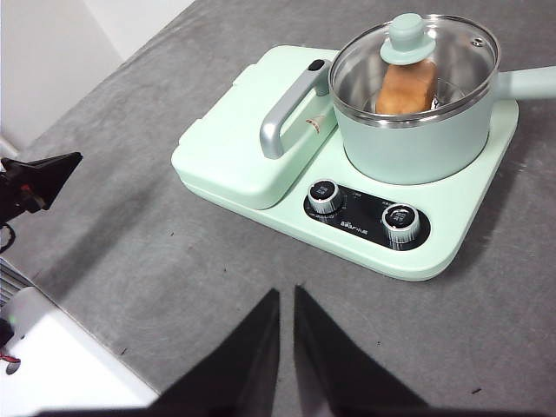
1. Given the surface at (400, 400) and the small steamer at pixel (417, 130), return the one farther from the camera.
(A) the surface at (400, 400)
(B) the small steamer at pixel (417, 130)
B
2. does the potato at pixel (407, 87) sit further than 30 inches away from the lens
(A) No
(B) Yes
A
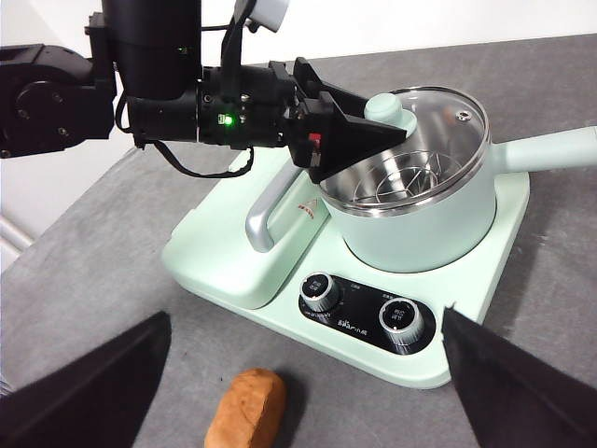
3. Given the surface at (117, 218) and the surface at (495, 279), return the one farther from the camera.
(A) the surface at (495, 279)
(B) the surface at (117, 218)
B
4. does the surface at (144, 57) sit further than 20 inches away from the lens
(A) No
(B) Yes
A
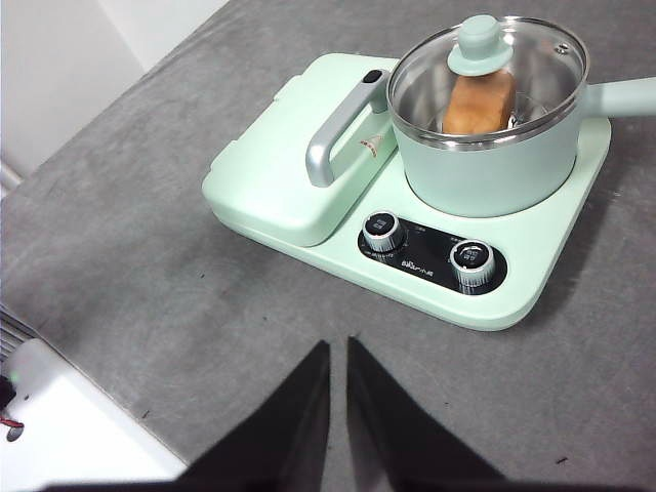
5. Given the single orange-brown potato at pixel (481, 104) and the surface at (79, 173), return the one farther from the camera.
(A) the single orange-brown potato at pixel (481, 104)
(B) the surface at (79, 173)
B
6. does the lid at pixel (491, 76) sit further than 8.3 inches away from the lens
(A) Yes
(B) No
A
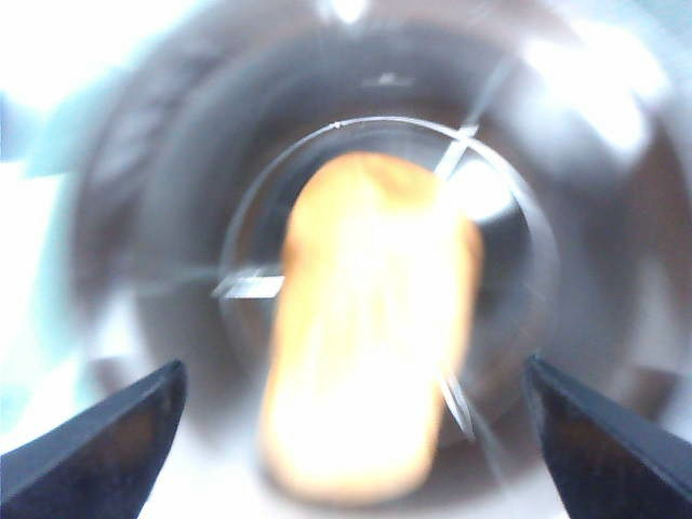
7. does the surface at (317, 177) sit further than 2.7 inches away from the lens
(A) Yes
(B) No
A
